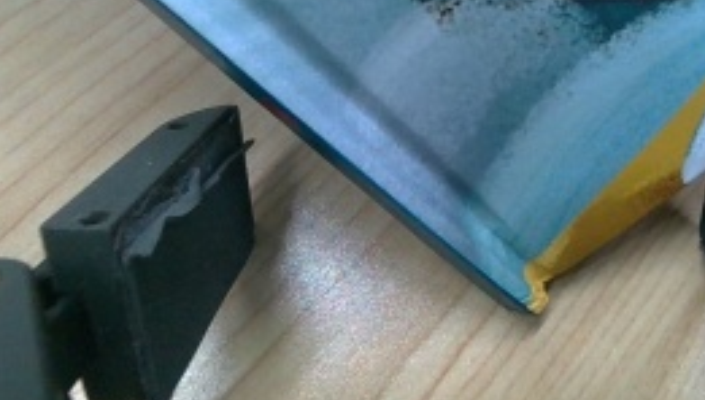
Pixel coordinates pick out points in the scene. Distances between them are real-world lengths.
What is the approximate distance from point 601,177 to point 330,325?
50 millimetres

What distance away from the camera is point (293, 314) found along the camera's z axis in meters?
0.101

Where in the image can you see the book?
(517, 1)

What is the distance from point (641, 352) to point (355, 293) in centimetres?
4.9

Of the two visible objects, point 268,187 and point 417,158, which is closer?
point 417,158

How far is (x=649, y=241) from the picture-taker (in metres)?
0.095

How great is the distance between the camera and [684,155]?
7.3 cm

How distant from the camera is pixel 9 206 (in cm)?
11.1

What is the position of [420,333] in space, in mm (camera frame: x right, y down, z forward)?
(11, 22, 98)

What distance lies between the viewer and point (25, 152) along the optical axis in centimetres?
11.4

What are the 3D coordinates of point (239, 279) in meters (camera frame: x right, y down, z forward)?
(-0.017, 0.012, 0.094)

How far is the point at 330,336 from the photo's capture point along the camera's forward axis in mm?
100

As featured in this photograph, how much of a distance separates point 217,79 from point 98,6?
0.035 metres

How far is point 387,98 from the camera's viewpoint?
0.076 m

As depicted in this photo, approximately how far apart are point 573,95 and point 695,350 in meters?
0.053

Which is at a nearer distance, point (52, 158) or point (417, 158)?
point (417, 158)

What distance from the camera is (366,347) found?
0.098m

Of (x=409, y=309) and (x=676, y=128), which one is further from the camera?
(x=409, y=309)
